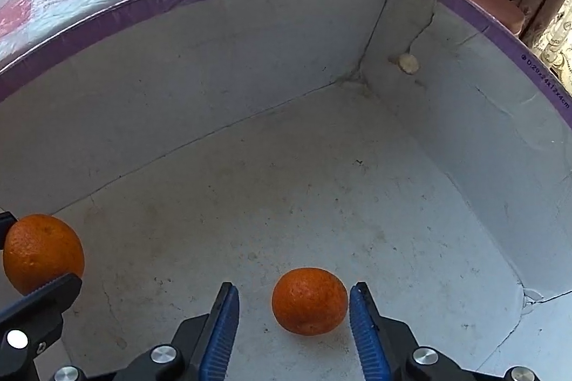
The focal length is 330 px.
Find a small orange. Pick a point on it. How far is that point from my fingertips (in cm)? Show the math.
Where the fingertips would meet: pixel (295, 302), depth: about 12.9 cm
Small orange: pixel (309, 300), depth: about 15.2 cm
Ahead = object depth - fingertip depth = 15.2 - 12.9 = 2.3 cm
Right of the fingertips: about 0.7 cm
Down from the fingertips: about 0.5 cm
Straight-line distance = sqrt(ahead^2 + right^2 + down^2) = sqrt(2.3^2 + 0.7^2 + 0.5^2) = 2.5 cm
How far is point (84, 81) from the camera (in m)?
0.131
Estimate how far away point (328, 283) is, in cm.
15.8
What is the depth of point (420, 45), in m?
0.199
